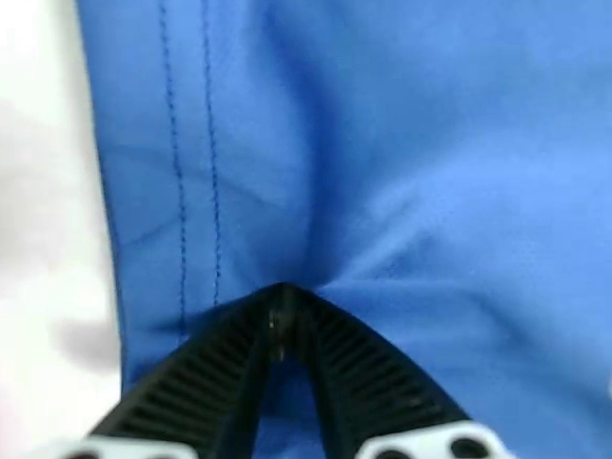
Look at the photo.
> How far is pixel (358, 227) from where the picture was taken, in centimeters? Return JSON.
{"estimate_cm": 11.2}
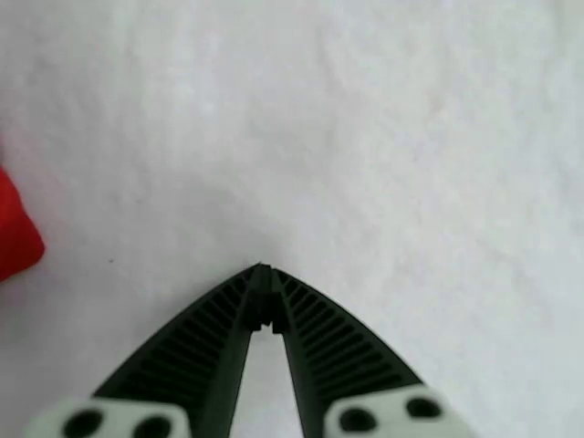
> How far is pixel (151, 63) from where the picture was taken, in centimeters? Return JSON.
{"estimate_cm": 12.0}
